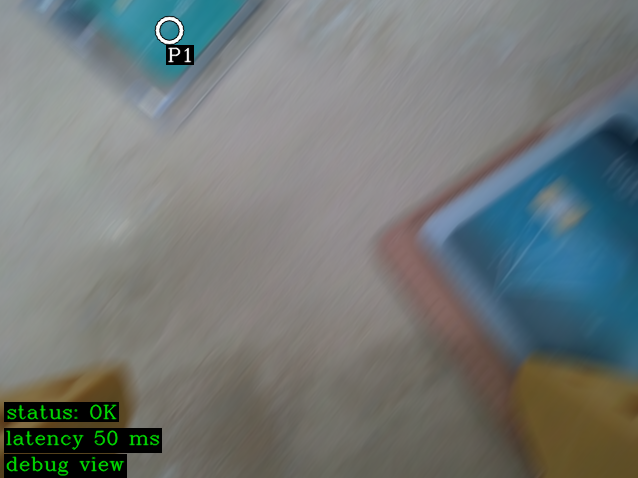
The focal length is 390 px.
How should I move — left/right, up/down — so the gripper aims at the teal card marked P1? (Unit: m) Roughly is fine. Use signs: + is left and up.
[0.05, 0.08]
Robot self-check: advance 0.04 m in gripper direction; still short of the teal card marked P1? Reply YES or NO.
YES
